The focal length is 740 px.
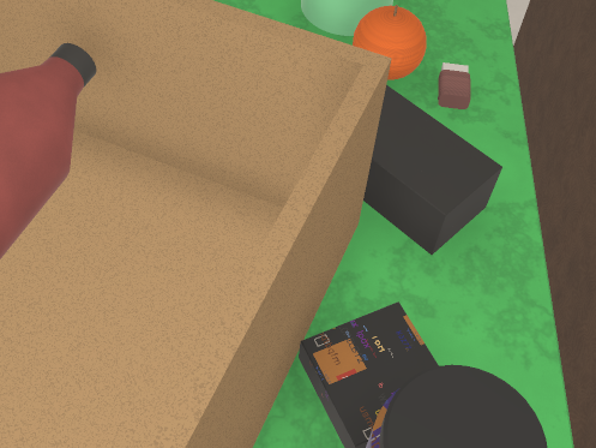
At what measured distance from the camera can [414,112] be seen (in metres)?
0.592

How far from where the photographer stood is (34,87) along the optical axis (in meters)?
0.467

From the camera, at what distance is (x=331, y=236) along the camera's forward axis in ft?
1.560

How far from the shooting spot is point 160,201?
23.10 inches

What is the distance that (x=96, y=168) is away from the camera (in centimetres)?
60.3

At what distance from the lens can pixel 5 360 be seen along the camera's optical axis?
0.500 m

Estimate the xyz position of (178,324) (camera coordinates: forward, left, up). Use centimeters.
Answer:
(52.3, 8.4, -7.1)

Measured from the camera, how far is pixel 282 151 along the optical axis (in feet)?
1.766

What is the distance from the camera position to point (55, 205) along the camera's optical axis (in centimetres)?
57.8

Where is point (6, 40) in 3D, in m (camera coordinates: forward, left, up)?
(0.571, 0.224, 0.141)

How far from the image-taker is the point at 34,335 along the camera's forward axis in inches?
20.15

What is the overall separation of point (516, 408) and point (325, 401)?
150 millimetres

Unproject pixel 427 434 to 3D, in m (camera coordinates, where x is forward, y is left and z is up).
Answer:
(0.359, -0.063, -0.102)
